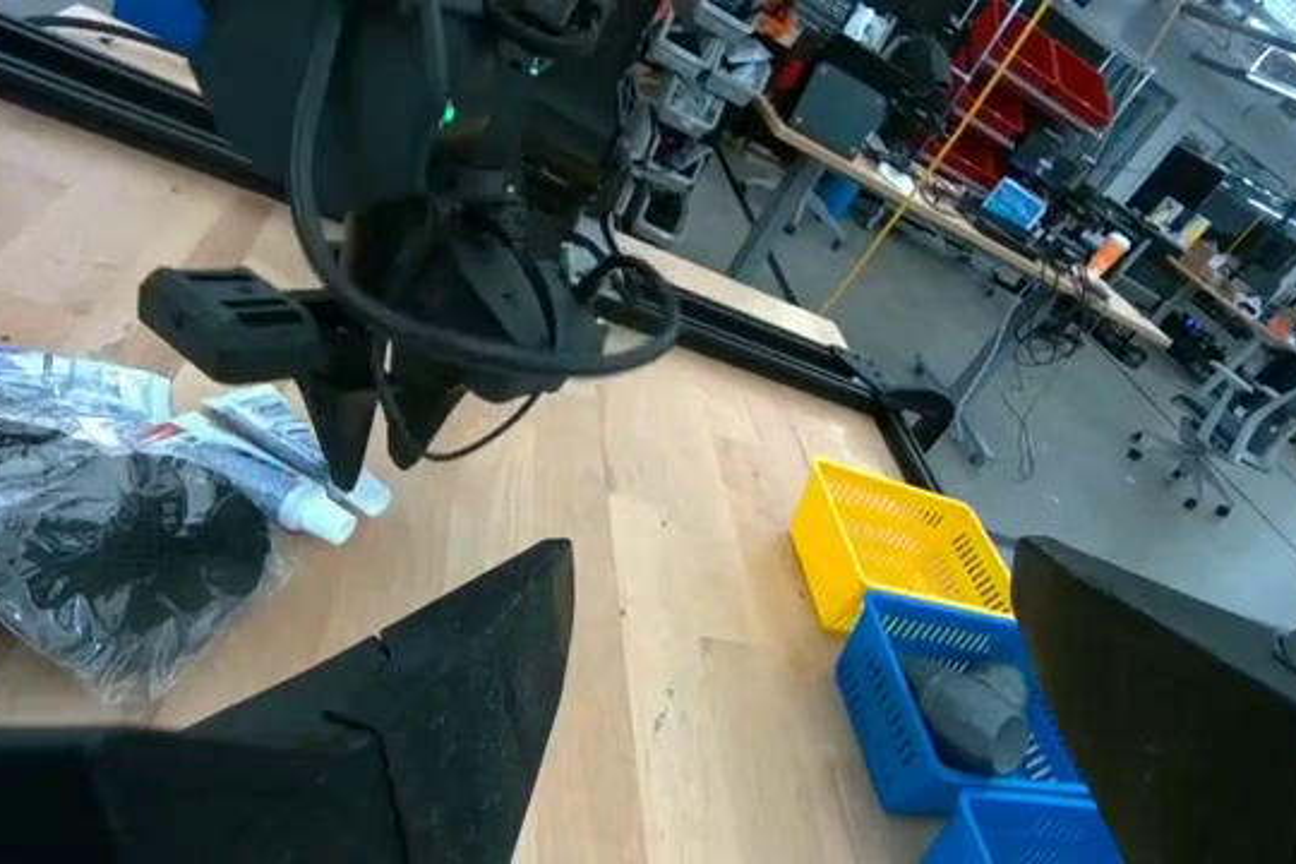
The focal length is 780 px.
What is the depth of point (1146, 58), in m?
4.99
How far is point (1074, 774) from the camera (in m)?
0.45
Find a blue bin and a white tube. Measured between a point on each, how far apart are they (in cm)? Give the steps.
Blue bin: pixel (913, 627), depth: about 46.5 cm
White tube: pixel (188, 440), depth: about 33.9 cm
Difference across the image: about 36.9 cm
Depth difference = 46.5 - 33.9 = 12.6 cm
Distance = sqrt(difference across the image^2 + depth difference^2) = sqrt(36.9^2 + 12.6^2) = 39.0 cm
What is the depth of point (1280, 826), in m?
0.06
